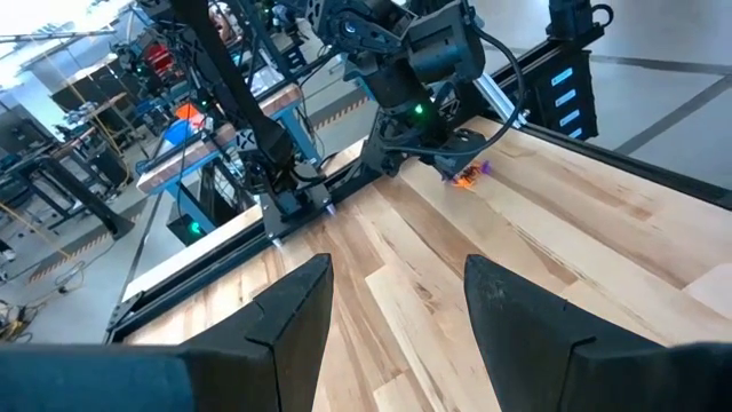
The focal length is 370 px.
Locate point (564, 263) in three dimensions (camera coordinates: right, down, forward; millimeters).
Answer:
(191, 53, 359)

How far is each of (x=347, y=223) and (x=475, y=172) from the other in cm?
20.8

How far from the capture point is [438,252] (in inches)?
17.64

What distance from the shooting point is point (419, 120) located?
449 mm

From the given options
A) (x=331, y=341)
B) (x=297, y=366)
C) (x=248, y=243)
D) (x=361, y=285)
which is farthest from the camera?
(x=248, y=243)

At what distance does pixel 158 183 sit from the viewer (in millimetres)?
1503

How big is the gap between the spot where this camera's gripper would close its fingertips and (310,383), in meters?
0.041

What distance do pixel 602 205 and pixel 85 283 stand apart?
13.327 ft

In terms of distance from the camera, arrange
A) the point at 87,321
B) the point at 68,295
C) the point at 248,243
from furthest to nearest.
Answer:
the point at 68,295 > the point at 87,321 > the point at 248,243

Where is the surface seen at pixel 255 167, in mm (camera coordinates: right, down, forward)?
(-176, -65, 579)

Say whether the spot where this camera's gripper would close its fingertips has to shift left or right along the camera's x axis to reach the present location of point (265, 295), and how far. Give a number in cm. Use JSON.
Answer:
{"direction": "left", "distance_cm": 3.1}

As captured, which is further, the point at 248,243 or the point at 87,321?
the point at 87,321

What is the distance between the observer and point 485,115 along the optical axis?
0.641 metres

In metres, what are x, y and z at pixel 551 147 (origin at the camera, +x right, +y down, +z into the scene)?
(0.248, -0.084, 0.498)

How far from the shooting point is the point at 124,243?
11.911 ft

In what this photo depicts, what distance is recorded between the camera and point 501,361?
8.3cm

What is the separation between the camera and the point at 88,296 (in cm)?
301.9

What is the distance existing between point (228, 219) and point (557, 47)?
1814mm

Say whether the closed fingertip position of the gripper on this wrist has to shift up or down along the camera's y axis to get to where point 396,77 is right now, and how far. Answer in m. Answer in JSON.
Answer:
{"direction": "up", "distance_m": 0.167}

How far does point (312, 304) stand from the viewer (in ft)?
0.262

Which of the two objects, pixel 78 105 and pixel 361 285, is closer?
pixel 361 285

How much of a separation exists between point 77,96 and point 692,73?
6.194m

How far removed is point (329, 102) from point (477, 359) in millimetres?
3575

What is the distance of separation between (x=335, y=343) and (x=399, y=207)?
0.733 feet

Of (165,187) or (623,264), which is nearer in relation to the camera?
(623,264)

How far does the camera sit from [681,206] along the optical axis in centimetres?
34.7

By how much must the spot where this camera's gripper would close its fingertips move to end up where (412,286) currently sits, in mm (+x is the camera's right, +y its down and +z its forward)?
(40, 70, 316)
